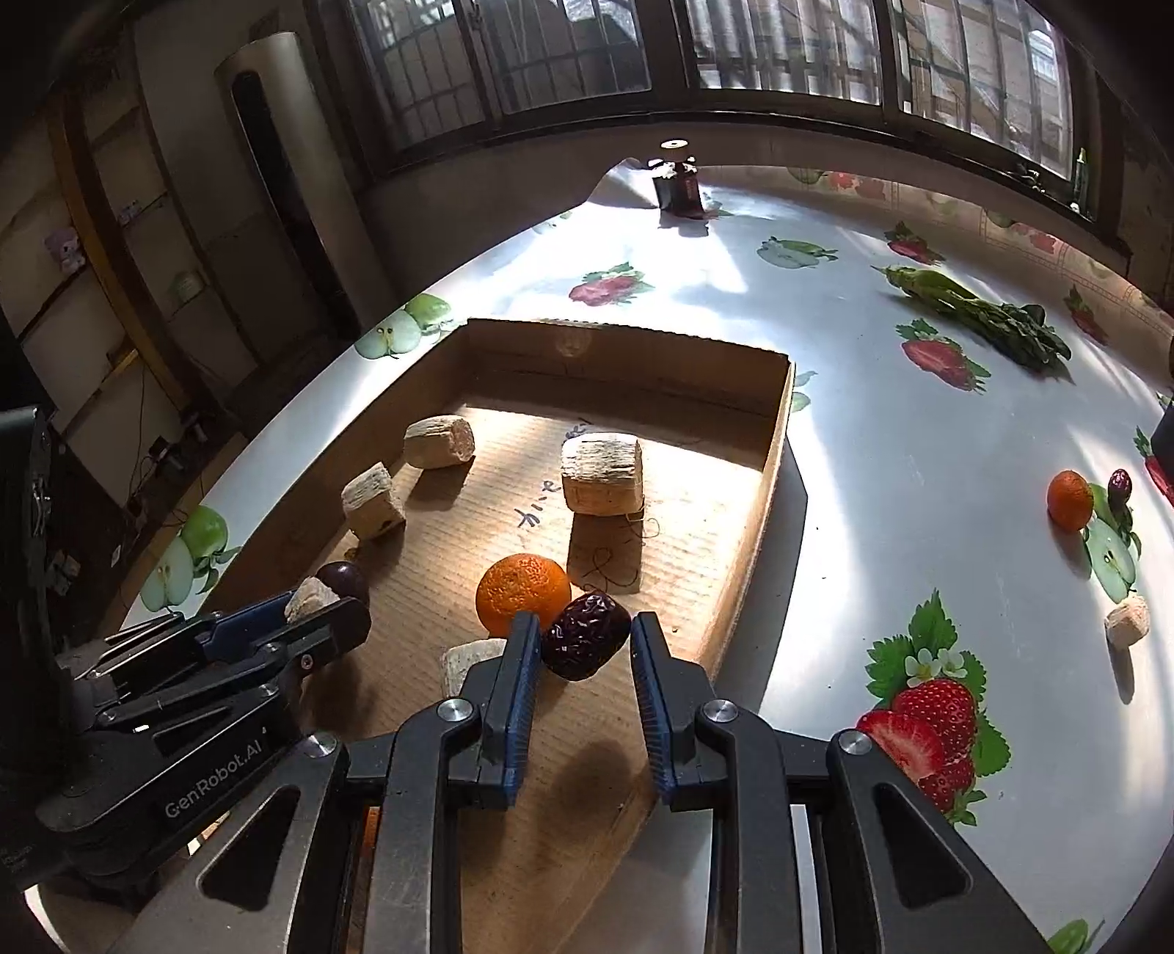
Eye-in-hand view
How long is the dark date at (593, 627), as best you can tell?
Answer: 26 mm.
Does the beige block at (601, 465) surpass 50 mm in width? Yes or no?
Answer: No.
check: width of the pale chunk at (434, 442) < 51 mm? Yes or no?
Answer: Yes.
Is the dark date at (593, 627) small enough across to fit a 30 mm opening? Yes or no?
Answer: Yes.
